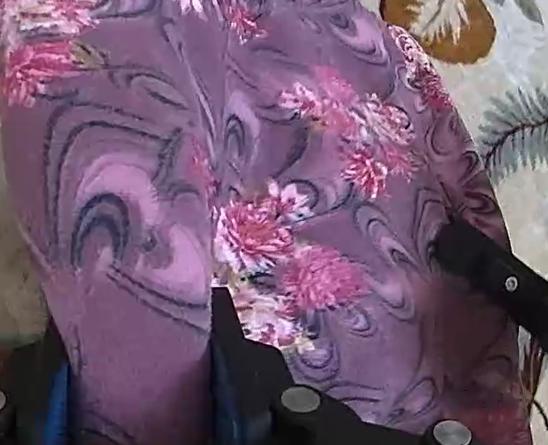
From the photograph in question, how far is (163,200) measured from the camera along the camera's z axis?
0.102m

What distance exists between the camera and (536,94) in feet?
1.330

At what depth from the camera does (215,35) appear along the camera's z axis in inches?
5.97

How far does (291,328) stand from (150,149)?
6.9 centimetres

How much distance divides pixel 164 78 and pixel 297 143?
0.063 metres

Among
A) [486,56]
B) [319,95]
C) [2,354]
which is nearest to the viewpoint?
[2,354]

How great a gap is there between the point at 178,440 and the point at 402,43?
0.202 metres

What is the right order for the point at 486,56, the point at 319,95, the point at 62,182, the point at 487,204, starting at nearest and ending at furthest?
the point at 62,182, the point at 319,95, the point at 487,204, the point at 486,56

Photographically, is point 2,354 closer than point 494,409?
Yes

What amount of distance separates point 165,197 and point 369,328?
90mm

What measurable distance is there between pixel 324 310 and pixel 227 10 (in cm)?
10.3

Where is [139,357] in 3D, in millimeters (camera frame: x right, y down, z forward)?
(-25, 26, 93)

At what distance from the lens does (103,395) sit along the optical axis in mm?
89

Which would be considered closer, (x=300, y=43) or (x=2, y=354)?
(x=2, y=354)

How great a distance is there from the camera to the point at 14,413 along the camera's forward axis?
2.77 inches

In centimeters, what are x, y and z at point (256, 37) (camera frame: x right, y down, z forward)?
(-0.4, -6.4, 17.1)

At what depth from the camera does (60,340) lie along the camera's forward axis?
9.2 centimetres

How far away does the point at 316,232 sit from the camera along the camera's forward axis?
16.2 centimetres

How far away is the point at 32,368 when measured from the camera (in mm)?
83

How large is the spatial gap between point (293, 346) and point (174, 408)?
54mm

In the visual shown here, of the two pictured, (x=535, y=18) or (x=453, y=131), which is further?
(x=535, y=18)

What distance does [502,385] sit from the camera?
0.195 m

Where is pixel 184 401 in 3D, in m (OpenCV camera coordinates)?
(-0.016, 0.036, 0.095)
